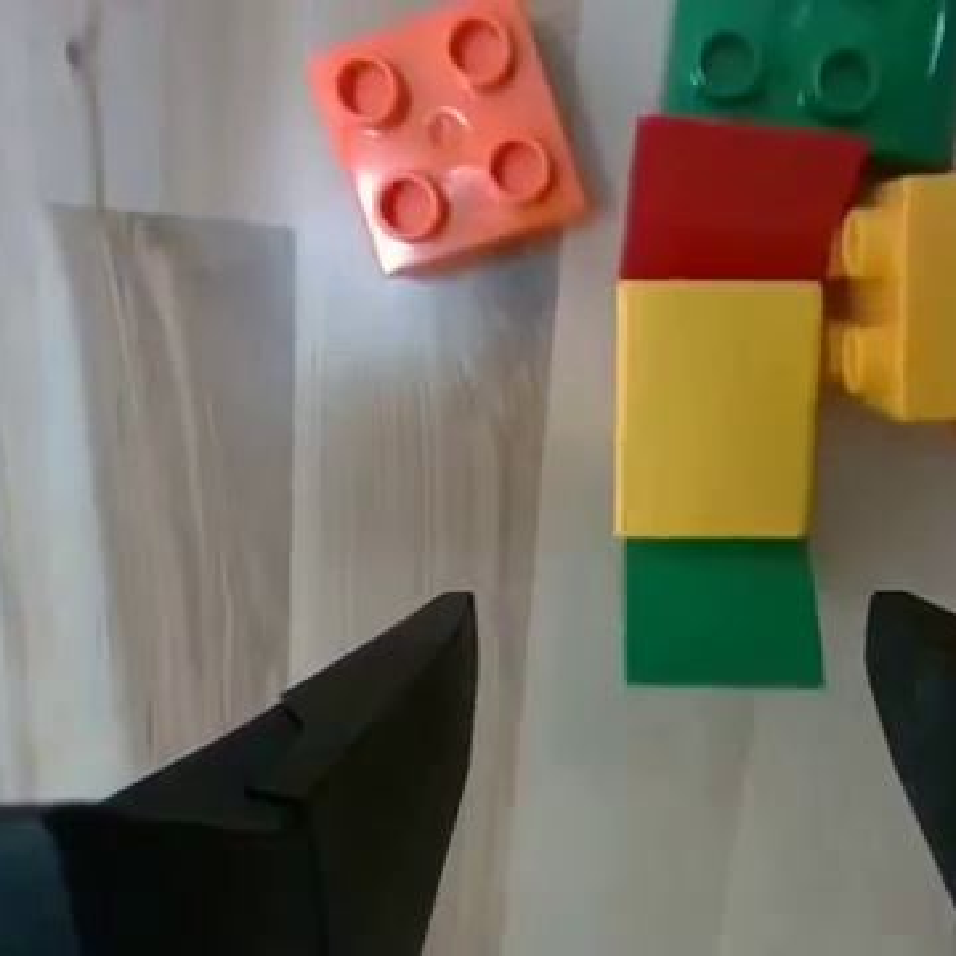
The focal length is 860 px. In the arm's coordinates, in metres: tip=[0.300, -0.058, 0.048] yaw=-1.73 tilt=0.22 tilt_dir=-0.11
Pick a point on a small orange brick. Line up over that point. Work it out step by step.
Small orange brick: pixel (434, 96)
Going straight down, the gripper lands at: (660, 591)
Gap right in the image ≈ -0.033 m
Gap up in the image ≈ 0.071 m
Image right, in the arm's axes = (cos(yaw), sin(yaw)) = (cos(-1.73), sin(-1.73)) = (-0.159, -0.987)
Image up, in the arm's axes = (-sin(yaw), cos(yaw)) = (0.987, -0.159)
Move = gap right · image right + gap up · image up = -0.033 · (-0.159, -0.987) + 0.071 · (0.987, -0.159) = (0.075, 0.021) m
New position = tip + move = (0.300, -0.058) + (0.075, 0.021) = (0.375, -0.037) m
Length of the move = √(0.075² + 0.021²) = 0.078 m
Lined up before the move (within 0.02 m)? 0.078 ≥ 0.02, so no
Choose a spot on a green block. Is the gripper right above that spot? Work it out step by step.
Green block: pixel (723, 622)
Going straight down, the gripper lands at: (660, 591)
Gap right in the image ≈ 0.010 m
Gap up in the image ≈ -0.004 m
Image right, in the arm's axes = (cos(yaw), sin(yaw)) = (cos(-1.73), sin(-1.73)) = (-0.159, -0.987)
Image up, in the arm's axes = (-sin(yaw), cos(yaw)) = (0.987, -0.159)
Move = gap right · image right + gap up · image up = 0.010 · (-0.159, -0.987) + (-0.004) · (0.987, -0.159) = (-0.006, -0.009) m
New position = tip + move = (0.300, -0.058) + (-0.006, -0.009) = (0.294, -0.067) m
Length of the move = √((-0.006)² + (-0.009)²) = 0.011 m
Lined up (within 0.02 m)? 0.011 < 0.02, so yes
